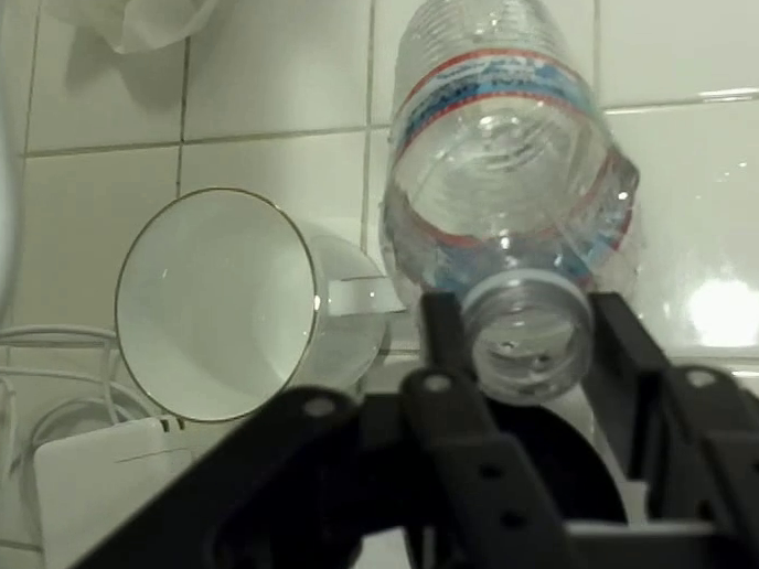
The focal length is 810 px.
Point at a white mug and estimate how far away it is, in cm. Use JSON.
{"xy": [256, 297], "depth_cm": 37.9}
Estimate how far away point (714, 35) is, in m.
0.35
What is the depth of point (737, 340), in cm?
32.9
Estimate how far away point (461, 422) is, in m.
0.12
